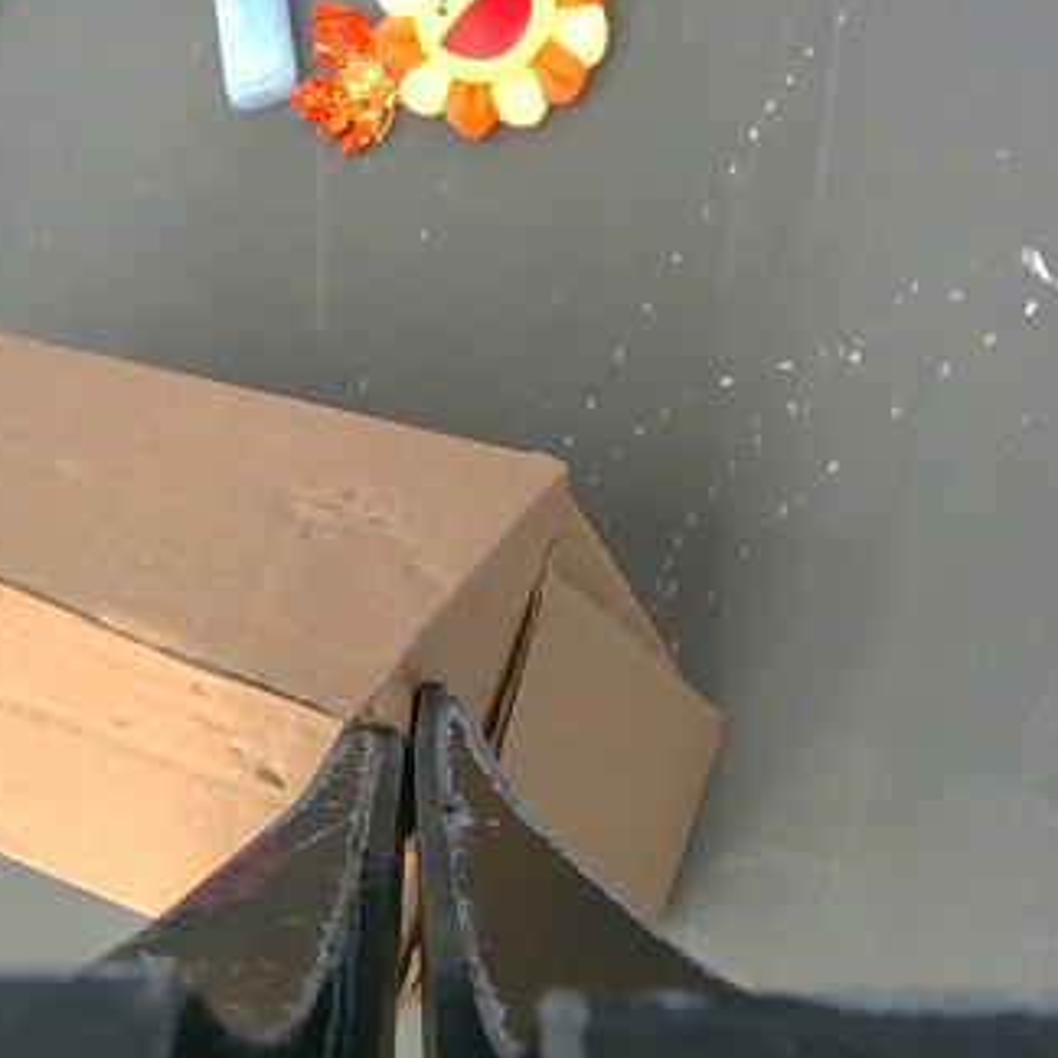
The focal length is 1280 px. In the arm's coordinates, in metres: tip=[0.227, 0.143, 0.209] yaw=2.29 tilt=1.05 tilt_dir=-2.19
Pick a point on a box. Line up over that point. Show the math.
Box: pixel (66, 602)
Spot straight below the gripper: (572, 723)
Offset right in the image ≈ -0.049 m
Offset up in the image ≈ 0.015 m
Image right, in the arm's axes = (cos(yaw), sin(yaw)) = (cos(2.29), sin(2.29)) = (-0.659, 0.752)
Image up, in the arm's axes = (-sin(yaw), cos(yaw)) = (-0.752, -0.659)
Move = offset right * image right + offset up * image up = -0.049 * (-0.659, 0.752) + 0.015 * (-0.752, -0.659) = (0.021, -0.047) m
New position = tip + move = (0.227, 0.143) + (0.021, -0.047) = (0.248, 0.096) m
Length of the move = sqrt(0.021^2 + (-0.047)^2) = 0.051 m
Lined up before the move (within 0.02 m)? 0.051 >= 0.02, so no
